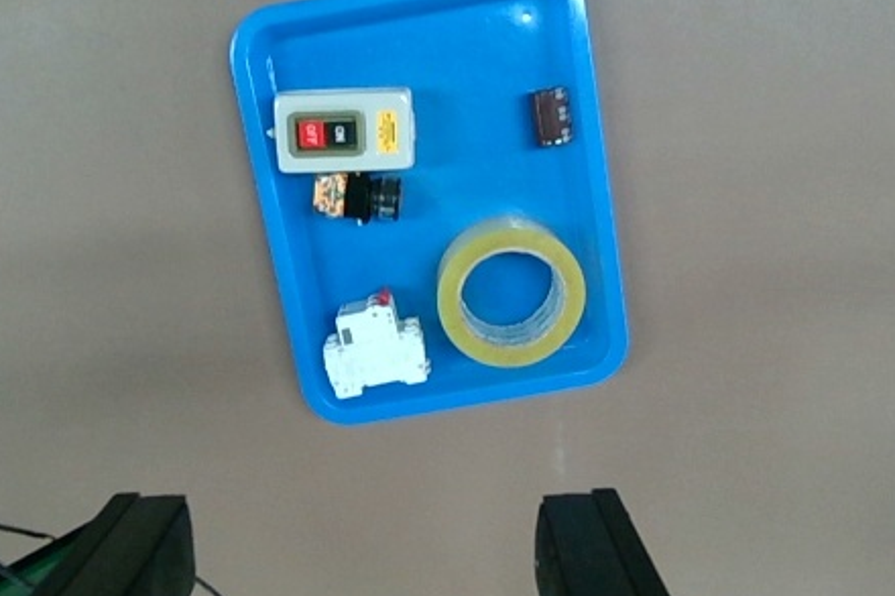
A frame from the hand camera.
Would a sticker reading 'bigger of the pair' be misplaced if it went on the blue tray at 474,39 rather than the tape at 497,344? no
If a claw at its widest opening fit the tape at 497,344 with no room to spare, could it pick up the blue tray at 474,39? no
